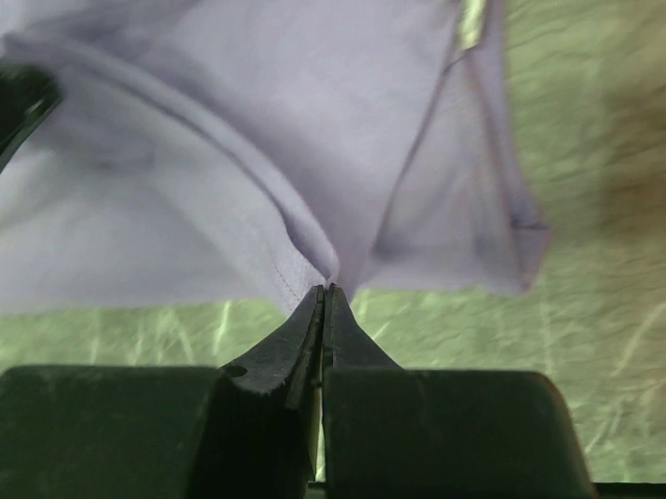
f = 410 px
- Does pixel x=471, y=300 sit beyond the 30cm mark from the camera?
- no
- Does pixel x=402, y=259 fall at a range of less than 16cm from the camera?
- no
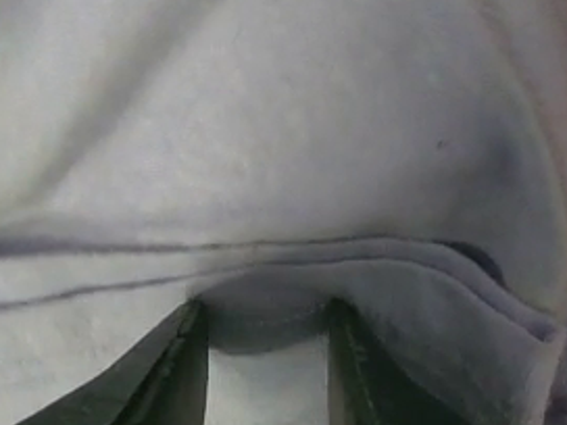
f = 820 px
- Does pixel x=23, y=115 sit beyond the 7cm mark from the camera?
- yes
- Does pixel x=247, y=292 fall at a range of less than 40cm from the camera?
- yes
